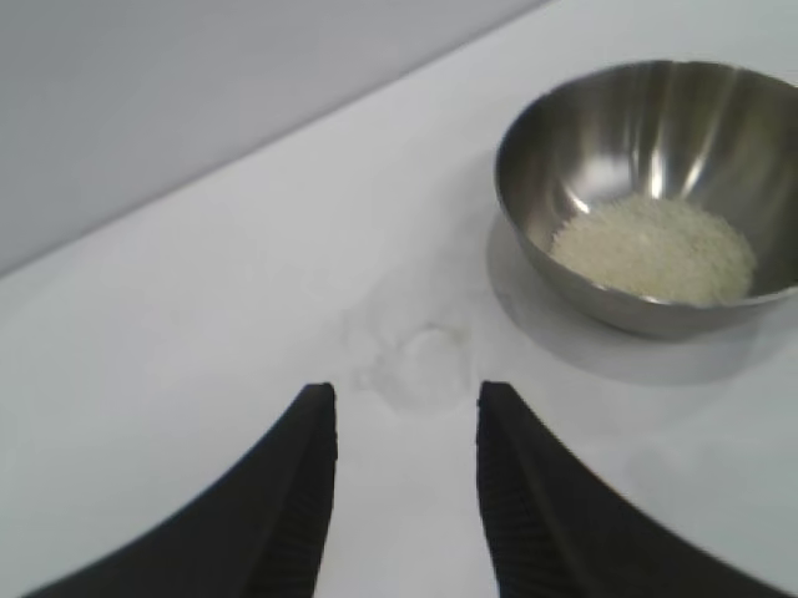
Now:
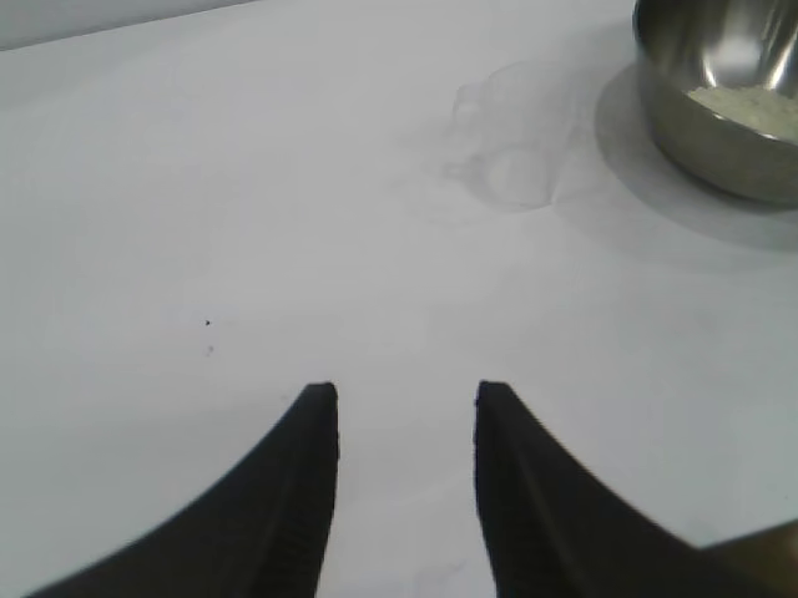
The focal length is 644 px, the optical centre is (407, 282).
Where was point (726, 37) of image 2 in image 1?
[587, 159]
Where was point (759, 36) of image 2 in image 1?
[622, 147]
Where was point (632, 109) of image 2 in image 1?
[523, 250]
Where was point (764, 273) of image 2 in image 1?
[715, 411]
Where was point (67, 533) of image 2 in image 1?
out of view
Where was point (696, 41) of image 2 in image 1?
[562, 172]
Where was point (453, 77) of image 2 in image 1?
[332, 264]
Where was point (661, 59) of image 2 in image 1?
[536, 204]
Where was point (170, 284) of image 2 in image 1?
out of view
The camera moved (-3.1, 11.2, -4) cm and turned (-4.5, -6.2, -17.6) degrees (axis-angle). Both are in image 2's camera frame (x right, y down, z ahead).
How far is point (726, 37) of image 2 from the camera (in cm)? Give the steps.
Match in image 1: (587, 159)
Lens distortion: small
With the camera's turn undone = (587, 159) rotated by (4.5, 6.2, 17.6) degrees = (706, 175)
Disparity in y = 175 - 37 = 138 px
Pixels from centre = 175 - 282 = -107 px
Depth = (focal length * move down - pixels from centre * move ahead) / disparity = (644 * 11.2 - (-107) * (-4)) / 138 = (7212.8 - 428) / 138 = 6784.8 / 138 = 49.2 cm
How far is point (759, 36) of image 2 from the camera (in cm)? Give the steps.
Match in image 1: (622, 147)
Lens distortion: small
With the camera's turn undone = (622, 147) rotated by (4.5, 6.2, 17.6) degrees = (747, 174)
Disparity in y = 174 - 36 = 138 px
Pixels from centre = 174 - 282 = -108 px
Depth = (focal length * move down - pixels from centre * move ahead) / disparity = (644 * 11.2 - (-108) * (-4)) / 138 = (7212.8 - 432) / 138 = 6780.8 / 138 = 49.1 cm
